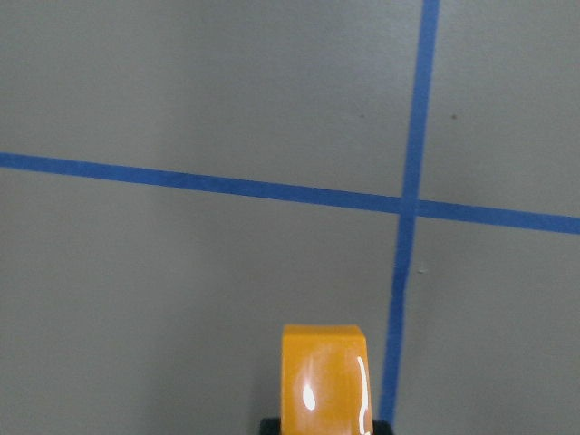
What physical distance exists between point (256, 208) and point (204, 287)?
0.194 ft

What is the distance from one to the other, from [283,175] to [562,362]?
200mm

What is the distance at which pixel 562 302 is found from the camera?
24.7cm

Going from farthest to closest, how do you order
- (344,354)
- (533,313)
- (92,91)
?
(92,91), (533,313), (344,354)

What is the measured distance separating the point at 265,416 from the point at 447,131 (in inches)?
8.12

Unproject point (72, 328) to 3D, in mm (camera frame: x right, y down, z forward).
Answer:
(-141, 72, 269)

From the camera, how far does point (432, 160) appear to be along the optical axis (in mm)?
253

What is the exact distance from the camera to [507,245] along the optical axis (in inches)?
9.82

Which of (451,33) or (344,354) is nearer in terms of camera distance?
(344,354)

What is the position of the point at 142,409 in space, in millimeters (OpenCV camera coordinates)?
(-94, 122, 264)

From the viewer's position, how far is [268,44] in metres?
0.261

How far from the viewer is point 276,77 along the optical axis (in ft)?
0.855

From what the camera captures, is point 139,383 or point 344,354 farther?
point 139,383

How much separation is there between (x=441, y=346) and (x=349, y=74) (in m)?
0.174

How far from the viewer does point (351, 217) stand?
0.256 meters

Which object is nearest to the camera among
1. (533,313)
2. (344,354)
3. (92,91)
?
(344,354)

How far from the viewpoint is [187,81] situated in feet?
0.869

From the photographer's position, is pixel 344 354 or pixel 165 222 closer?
pixel 344 354

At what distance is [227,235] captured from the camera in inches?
10.31

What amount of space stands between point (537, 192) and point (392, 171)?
8.6 centimetres

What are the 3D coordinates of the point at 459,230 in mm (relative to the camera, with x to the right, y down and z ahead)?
(101, 9, 252)

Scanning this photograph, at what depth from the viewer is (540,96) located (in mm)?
249

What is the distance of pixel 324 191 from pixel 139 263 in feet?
0.413
